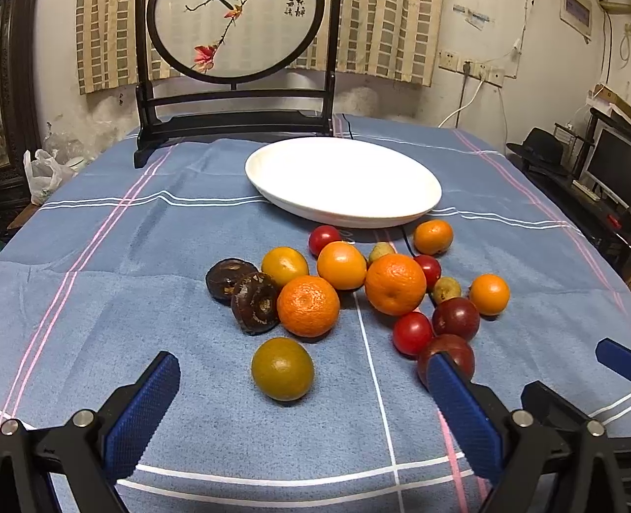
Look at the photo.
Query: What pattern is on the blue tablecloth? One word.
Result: Stripes
Query: For this image, determine the depth of the greenish-yellow fruit located at 282,368.
Result: 6.4 inches
Query: Looking at this photo, is point 445,340 or point 332,293 farther from where the picture was taken?
Result: Point 332,293
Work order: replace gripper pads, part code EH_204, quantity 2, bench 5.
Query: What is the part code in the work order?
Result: EH_204
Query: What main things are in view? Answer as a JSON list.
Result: ["plate", "oranges", "dark fruits", "small red fruits", "round screen on a stand", "tablecloth", "curtain", "plastic bag", "monitor", "gripper fingers"]
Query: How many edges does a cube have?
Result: Twelve edges
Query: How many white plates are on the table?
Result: There is one white plate on the table.
